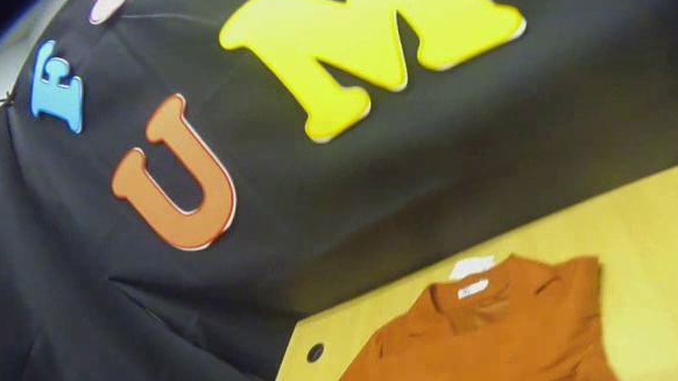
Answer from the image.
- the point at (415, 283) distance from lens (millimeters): 725
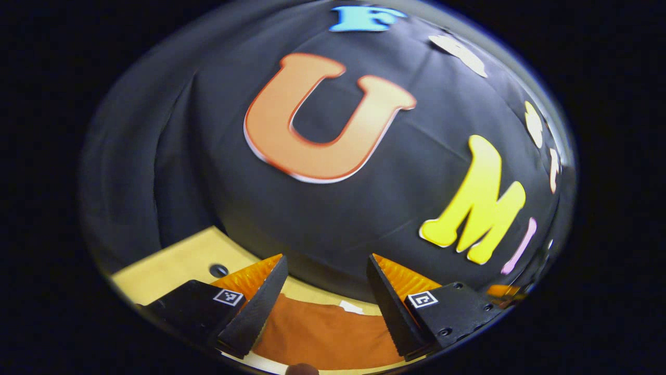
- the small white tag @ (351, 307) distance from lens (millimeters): 441
